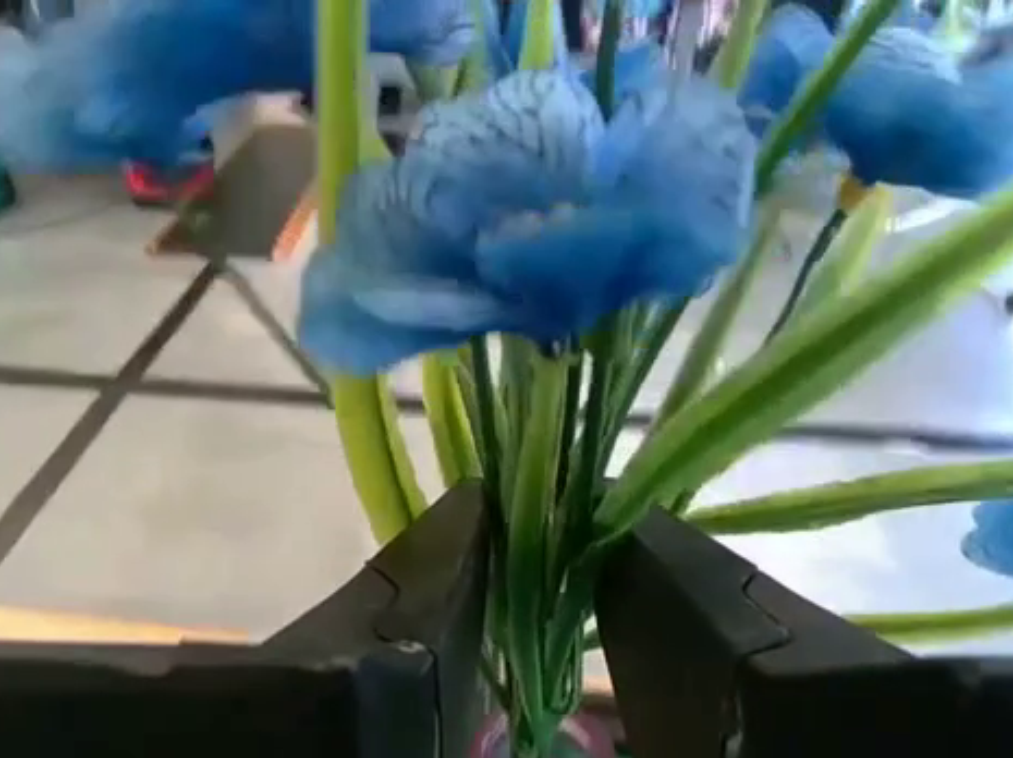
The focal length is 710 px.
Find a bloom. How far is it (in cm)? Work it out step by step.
Pixel: (547, 214)
Edges: (500, 82), (545, 340)
Apparent size = √((545 - 500)² + (340 - 82)²) = 262 px
Physical size ≈ 3.0 cm
Depth = focal length × physical size / apparent size = 710 × 3.0 / 262 = 8.1 cm
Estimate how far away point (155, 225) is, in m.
2.499
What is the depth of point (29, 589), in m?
1.285
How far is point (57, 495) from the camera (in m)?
1.470
